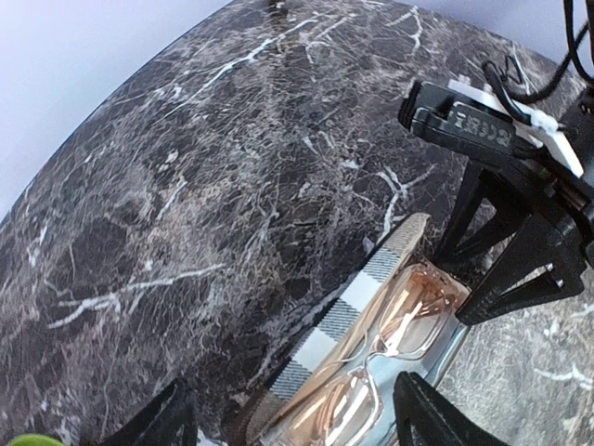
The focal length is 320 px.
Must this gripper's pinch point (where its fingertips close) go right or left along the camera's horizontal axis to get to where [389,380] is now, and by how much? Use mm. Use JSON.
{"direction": "right", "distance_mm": 55}

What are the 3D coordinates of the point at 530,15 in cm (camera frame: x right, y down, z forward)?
(40.3, -34.8, 34.3)

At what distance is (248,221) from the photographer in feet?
0.799

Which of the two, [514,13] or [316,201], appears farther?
[514,13]

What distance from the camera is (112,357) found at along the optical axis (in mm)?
196

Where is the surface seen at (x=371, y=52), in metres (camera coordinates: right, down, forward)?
(0.102, -0.212, 0.347)

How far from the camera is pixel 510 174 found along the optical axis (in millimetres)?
146

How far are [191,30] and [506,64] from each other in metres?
0.470

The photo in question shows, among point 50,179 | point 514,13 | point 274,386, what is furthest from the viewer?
point 514,13

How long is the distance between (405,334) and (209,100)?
0.291 metres

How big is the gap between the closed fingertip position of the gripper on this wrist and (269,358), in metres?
0.107

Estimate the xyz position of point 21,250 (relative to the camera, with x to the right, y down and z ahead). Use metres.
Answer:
(-0.276, 0.027, 0.248)

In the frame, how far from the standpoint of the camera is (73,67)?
0.306m

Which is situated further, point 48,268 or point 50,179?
point 50,179

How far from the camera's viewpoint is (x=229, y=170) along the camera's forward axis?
26.9 cm

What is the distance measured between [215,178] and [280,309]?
0.413ft

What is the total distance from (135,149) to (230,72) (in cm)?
14.4

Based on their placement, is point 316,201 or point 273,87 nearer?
point 316,201

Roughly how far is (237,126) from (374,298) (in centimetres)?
22.0

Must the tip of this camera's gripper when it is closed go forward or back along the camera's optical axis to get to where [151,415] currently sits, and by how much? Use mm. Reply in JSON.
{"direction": "back", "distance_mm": 27}

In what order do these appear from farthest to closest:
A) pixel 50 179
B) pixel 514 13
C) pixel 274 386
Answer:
1. pixel 514 13
2. pixel 50 179
3. pixel 274 386

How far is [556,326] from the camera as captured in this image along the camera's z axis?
0.178 metres

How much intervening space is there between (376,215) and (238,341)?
0.136 m

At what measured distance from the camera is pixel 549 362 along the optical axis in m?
0.166

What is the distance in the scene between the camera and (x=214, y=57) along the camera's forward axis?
14.40 inches

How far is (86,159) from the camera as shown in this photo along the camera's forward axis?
0.297m

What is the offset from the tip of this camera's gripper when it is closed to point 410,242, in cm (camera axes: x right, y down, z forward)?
(5.6, -4.5, 5.4)
